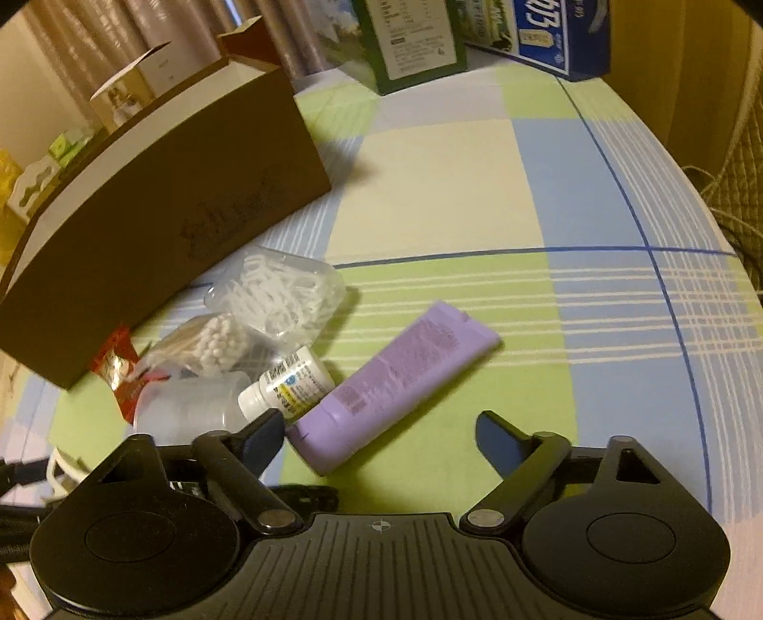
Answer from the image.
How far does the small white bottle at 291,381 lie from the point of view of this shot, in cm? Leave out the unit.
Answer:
17.3
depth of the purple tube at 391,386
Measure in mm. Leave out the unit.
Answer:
163
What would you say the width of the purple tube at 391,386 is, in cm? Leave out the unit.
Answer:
3.2
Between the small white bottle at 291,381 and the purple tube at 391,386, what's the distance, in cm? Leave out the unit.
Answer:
5.0
